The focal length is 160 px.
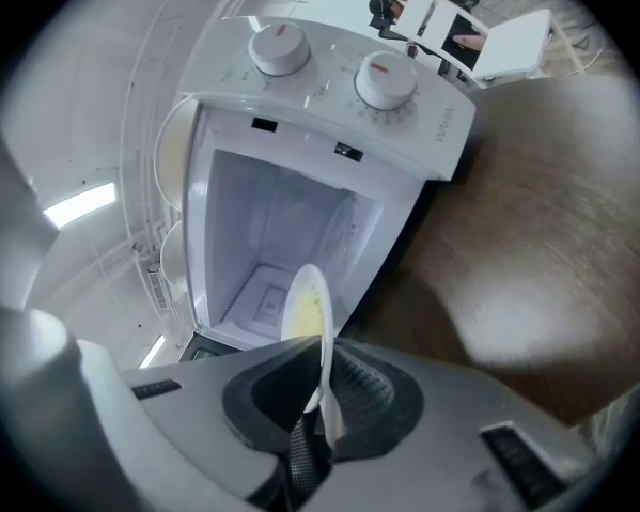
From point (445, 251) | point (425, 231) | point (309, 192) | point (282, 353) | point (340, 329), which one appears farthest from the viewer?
point (309, 192)

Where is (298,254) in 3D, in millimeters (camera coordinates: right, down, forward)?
(-61, -3, 460)

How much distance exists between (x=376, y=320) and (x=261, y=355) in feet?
0.49

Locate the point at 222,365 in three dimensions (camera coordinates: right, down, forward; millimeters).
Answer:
(-44, 49, 58)

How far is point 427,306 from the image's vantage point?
11.5 cm

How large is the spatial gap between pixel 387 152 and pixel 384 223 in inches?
2.68

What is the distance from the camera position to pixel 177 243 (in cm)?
16.1

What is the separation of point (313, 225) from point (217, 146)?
30.6 centimetres

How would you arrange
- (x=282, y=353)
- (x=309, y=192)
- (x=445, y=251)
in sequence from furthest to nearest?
(x=309, y=192)
(x=445, y=251)
(x=282, y=353)

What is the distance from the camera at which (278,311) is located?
0.36m

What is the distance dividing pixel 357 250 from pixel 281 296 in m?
0.30

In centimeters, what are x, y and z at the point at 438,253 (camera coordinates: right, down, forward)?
(10.2, -0.2, 12.0)

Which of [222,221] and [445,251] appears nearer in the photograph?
[445,251]

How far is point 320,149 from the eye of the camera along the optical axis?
126 mm

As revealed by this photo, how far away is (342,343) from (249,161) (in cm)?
24.5

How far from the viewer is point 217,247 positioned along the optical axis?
199 mm

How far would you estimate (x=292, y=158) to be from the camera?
13.1 cm

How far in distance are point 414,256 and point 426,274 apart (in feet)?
0.10

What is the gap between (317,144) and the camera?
4.87 inches

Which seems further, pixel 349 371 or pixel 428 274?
pixel 428 274

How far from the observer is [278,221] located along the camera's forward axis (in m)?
0.41

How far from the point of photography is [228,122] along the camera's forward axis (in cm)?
11.2
